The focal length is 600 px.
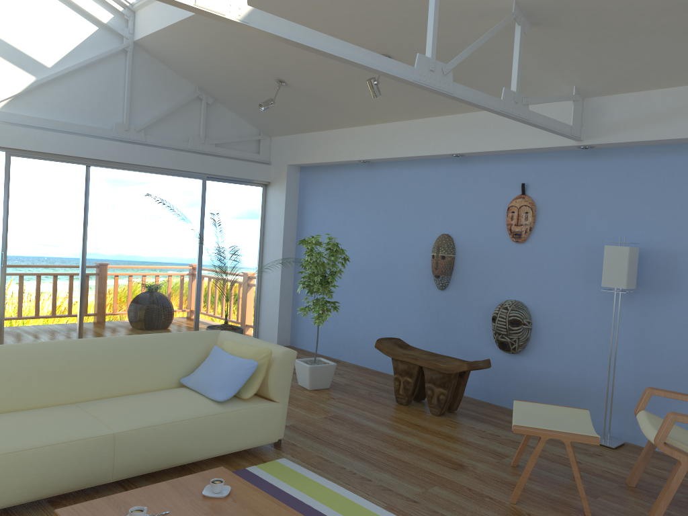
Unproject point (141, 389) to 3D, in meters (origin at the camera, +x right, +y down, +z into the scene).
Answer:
(-1.29, 0.83, 3.79)

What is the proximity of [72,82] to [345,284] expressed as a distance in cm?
343

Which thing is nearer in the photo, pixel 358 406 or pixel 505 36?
pixel 505 36

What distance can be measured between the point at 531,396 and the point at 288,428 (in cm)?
211

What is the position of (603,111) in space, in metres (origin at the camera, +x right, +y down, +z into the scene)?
(1.92, -1.08, 4.41)

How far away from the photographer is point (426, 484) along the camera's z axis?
136 inches

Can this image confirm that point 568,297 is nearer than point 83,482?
No

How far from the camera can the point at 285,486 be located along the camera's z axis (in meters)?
3.26

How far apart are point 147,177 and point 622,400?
4962 mm

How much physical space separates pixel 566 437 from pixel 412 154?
3.26 meters

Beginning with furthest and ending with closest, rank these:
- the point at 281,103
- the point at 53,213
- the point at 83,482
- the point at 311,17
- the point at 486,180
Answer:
the point at 281,103 → the point at 53,213 → the point at 486,180 → the point at 311,17 → the point at 83,482

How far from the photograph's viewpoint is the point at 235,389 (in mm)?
3602

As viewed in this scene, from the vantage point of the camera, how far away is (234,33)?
209 inches

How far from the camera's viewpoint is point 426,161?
19.2 feet

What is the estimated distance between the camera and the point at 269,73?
19.0ft

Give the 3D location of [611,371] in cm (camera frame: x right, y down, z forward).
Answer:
(203, 86, 453)

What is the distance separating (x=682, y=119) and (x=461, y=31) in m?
1.61

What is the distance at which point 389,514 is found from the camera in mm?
3016

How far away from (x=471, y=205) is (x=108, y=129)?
145 inches

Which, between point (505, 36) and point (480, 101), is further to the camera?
point (505, 36)

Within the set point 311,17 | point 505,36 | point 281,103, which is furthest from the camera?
point 281,103

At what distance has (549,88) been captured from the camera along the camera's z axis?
4.53 metres

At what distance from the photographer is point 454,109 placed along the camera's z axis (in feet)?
17.3
